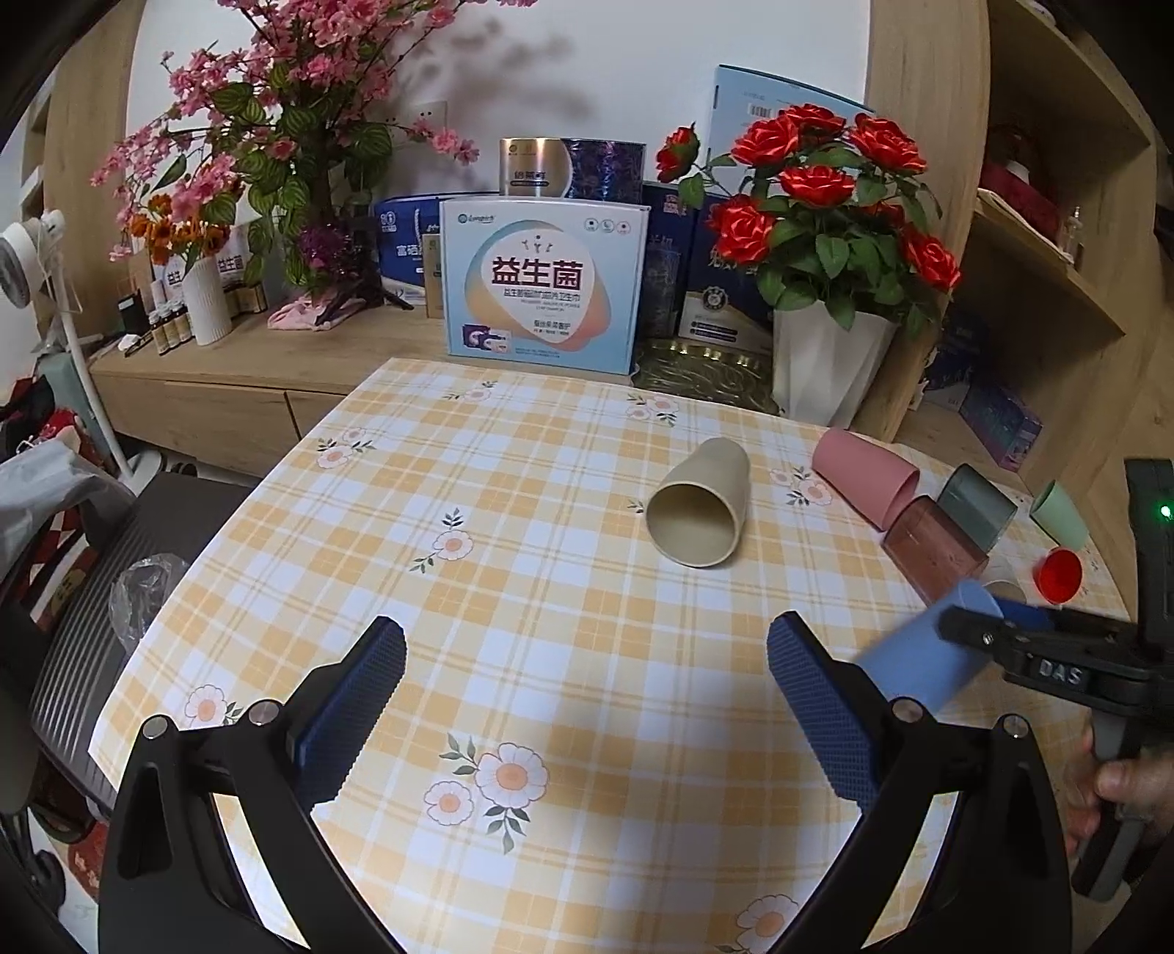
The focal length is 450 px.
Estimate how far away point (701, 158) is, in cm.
59.8
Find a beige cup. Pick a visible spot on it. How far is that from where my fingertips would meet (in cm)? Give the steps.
Where the fingertips would meet: pixel (583, 605), depth ≈ 13.1 cm
Beige cup: pixel (695, 514), depth ≈ 35.6 cm
Ahead = object depth − fingertip depth = 35.6 − 13.1 = 22.5 cm
Right of the fingertips ≈ 8.9 cm
Down from the fingertips ≈ -1.3 cm
Total distance = √(ahead² + right² + down²) = √(22.5² + 8.9² + (-1.3)²) = 24.2 cm
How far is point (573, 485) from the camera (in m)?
0.393
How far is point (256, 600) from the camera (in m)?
0.266
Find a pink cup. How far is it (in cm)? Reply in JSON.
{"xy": [878, 481], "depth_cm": 35.4}
